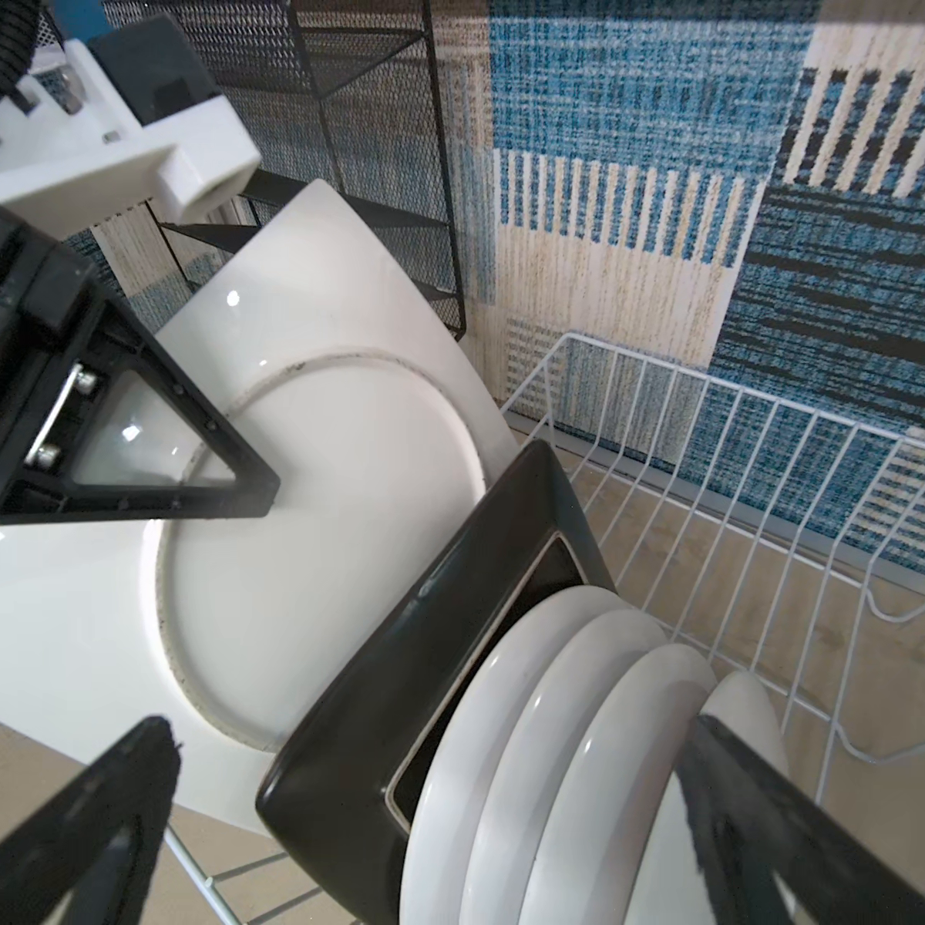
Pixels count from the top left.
Homework: in the wrist camera image, how far above or below the gripper axis is the black plate at (341, 785)? Round it. Answer: 10 centimeters down
For alignment with the top white plate at (79, 627), would you move the gripper left or right? Answer: left
How far forward, along the gripper's axis, is the black plate at (341, 785) from the tips of the jaws? Round it. Answer: 6 centimeters
